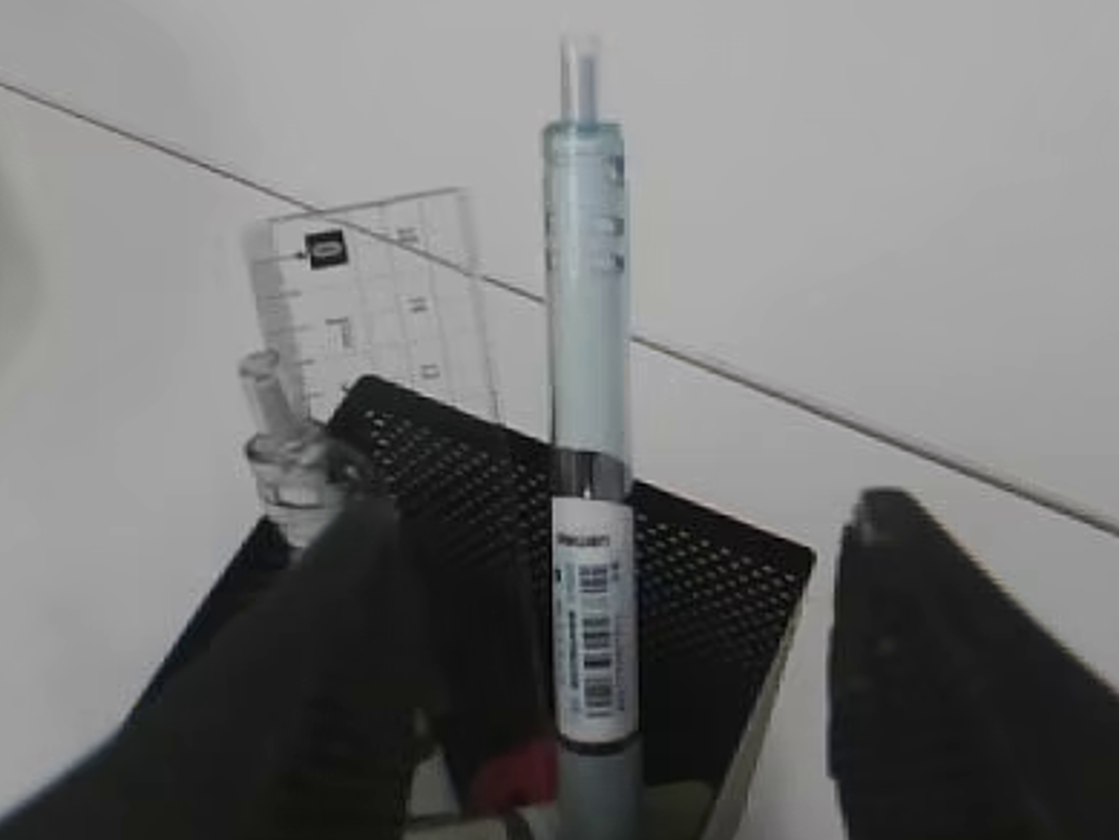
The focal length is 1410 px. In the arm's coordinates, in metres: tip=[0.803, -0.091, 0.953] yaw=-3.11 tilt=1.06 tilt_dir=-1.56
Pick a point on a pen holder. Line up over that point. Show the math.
Pen holder: pixel (723, 582)
Where the gripper would land: (595, 798)
Offset right in the image ≈ 0.019 m
Offset up in the image ≈ 0.029 m
Image right, in the arm's axes = (cos(yaw), sin(yaw)) = (cos(-3.11), sin(-3.11)) = (-1.000, -0.032)
Image up, in the arm's axes = (-sin(yaw), cos(yaw)) = (0.032, -1.000)
Move = offset right * image right + offset up * image up = 0.019 * (-1.000, -0.032) + 0.029 * (0.032, -1.000) = (-0.018, -0.030) m
Goal = tip + move = (0.803, -0.091) + (-0.018, -0.030) = (0.785, -0.121) m
Length of the move = sqrt((-0.018)^2 + (-0.030)^2) = 0.035 m
Lined up before moving (within 0.02 m)? 0.035 >= 0.02, so no
